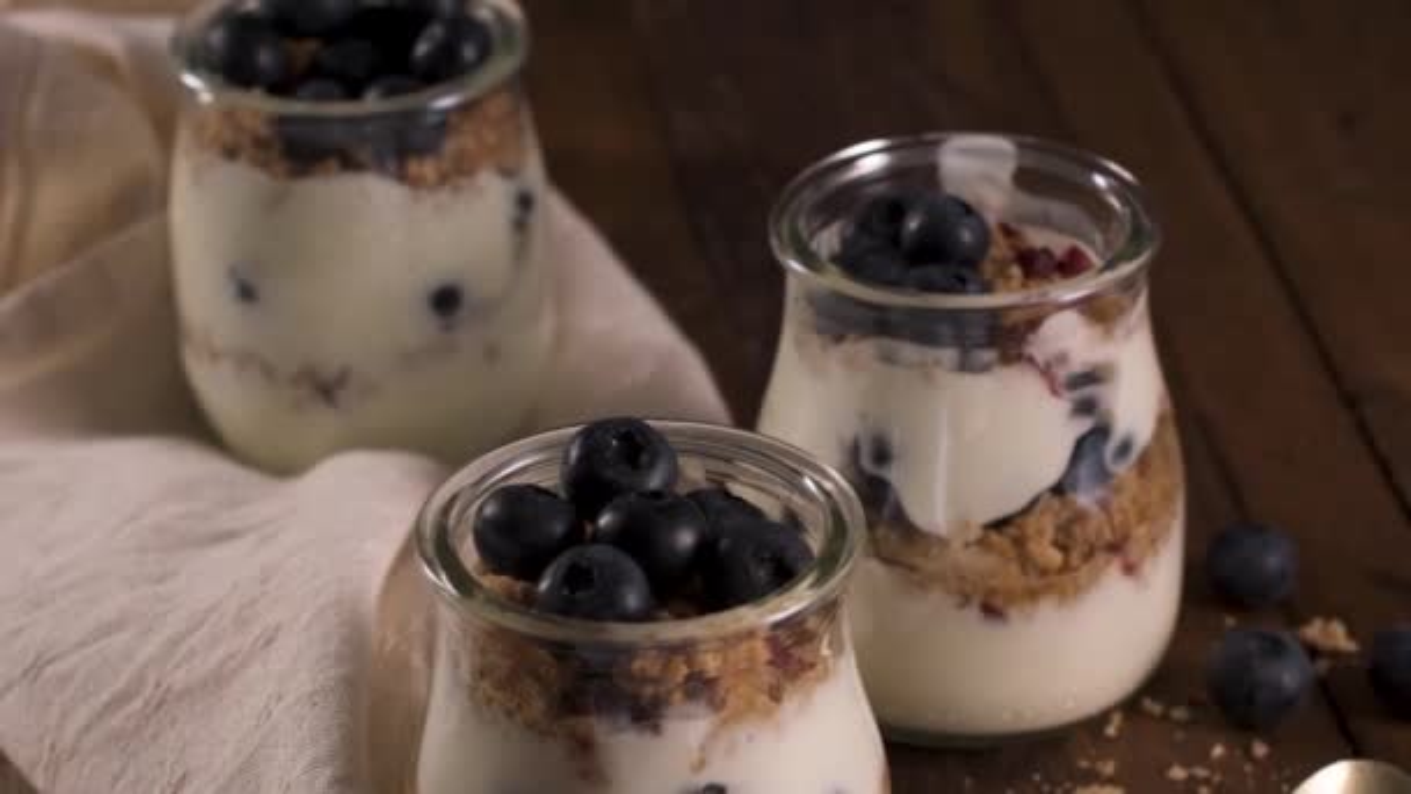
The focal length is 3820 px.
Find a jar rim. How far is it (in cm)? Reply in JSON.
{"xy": [662, 630], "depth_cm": 52.0}
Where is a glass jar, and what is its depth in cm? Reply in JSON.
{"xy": [992, 442], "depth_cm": 60.2}
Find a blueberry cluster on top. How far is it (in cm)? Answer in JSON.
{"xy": [634, 535], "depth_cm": 53.0}
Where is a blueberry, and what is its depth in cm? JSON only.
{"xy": [595, 586], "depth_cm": 52.4}
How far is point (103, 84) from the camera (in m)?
0.785
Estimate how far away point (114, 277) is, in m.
0.771
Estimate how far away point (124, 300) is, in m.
0.773
